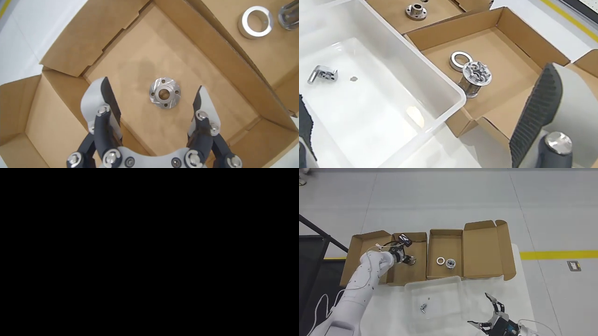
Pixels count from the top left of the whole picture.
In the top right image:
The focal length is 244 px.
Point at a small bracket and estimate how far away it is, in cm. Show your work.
Position in the image: (324, 76)
Opposite edges: (311, 75), (337, 72)
Span in pixels = √((337 − 311)² + (75 − 72)²) = 26 px
Physical span ≈ 4.5 cm
Depth = focal length × physical span ÷ span in pixels = 244 × 4.5 ÷ 26 = 42.2 cm
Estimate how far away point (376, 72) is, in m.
0.462
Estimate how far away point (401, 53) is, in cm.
43.9
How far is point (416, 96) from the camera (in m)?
0.446
